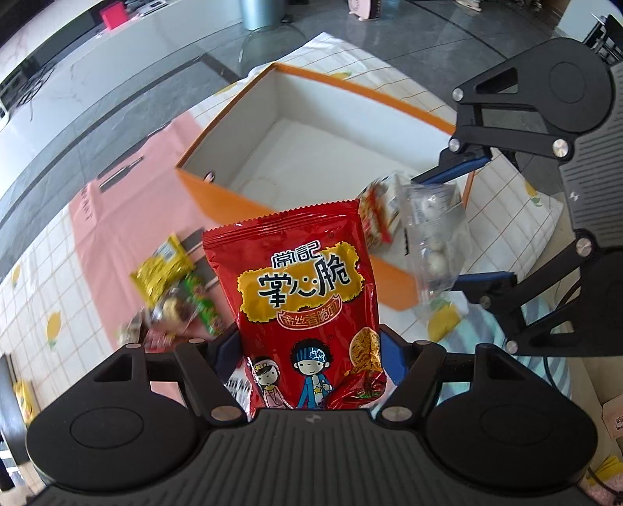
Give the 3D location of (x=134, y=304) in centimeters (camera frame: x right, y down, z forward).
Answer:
(-24.2, 6.1, 34.2)

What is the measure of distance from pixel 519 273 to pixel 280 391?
0.410 meters

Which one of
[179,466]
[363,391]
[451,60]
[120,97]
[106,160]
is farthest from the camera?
[451,60]

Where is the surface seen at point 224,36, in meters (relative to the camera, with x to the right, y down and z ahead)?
(-0.483, -1.226, 1.195)

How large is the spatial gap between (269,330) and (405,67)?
1.424 meters

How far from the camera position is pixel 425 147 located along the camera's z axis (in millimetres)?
356

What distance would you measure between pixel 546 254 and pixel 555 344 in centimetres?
43.3

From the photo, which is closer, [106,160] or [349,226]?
[349,226]

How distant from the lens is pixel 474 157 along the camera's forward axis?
0.116 m

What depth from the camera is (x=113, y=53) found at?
2.982ft

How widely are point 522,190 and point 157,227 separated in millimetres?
602

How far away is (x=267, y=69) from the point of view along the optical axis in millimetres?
328

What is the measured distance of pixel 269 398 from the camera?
0.123 metres

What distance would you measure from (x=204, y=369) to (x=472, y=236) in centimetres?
40.2

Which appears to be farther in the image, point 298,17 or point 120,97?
point 298,17

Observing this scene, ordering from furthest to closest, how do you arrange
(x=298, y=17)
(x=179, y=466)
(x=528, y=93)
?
(x=298, y=17)
(x=528, y=93)
(x=179, y=466)

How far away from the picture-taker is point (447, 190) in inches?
5.83

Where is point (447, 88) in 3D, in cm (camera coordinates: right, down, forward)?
(62.4, -78.3, 106.1)

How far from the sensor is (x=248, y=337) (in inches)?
4.88

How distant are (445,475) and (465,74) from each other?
1645 millimetres

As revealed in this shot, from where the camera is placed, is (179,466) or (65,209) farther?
(65,209)

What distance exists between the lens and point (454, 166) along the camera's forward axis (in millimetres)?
129

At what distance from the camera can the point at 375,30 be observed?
4.009ft
